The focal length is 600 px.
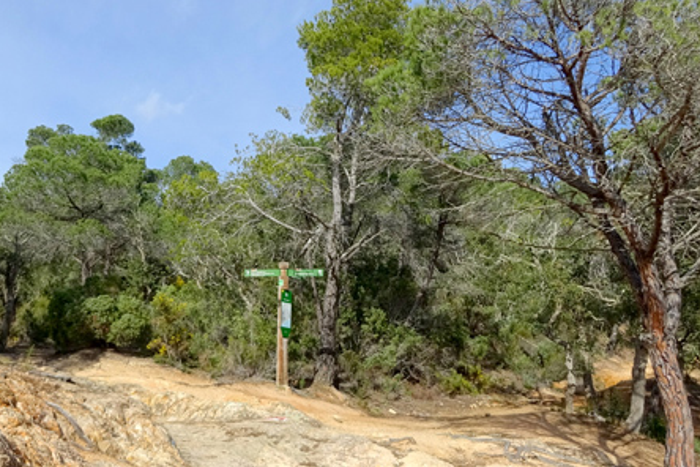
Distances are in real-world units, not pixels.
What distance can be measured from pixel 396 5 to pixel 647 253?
10447 mm

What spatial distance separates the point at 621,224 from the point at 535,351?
12330mm

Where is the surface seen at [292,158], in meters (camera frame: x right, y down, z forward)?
(-1.47, -1.87, 15.02)

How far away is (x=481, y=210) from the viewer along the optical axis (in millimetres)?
10802

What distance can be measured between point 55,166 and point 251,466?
75.9 feet

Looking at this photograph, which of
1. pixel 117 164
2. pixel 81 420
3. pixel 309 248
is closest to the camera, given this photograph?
pixel 81 420

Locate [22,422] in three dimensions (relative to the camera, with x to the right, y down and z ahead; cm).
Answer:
(-330, 190, 565)

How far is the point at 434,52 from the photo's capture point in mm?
8456

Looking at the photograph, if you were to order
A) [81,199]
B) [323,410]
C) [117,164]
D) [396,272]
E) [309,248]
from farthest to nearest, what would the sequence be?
[117,164], [81,199], [396,272], [309,248], [323,410]

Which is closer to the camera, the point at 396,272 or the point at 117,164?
the point at 396,272

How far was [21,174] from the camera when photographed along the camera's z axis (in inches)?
1051

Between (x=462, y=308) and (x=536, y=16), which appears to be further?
(x=462, y=308)

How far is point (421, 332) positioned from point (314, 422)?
31.9ft

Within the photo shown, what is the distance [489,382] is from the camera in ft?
65.6

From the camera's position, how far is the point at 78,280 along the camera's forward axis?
2550cm

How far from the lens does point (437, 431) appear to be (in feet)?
35.6

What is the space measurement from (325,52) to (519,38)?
27.8 feet

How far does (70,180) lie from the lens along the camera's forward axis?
84.9 feet

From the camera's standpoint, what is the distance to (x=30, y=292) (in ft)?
77.4

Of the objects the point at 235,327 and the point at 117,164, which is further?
the point at 117,164

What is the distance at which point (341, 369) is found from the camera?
16497 millimetres

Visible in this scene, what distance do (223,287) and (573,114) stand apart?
12.1m

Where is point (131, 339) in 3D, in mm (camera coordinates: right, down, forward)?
(-6731, 3276, 17687)
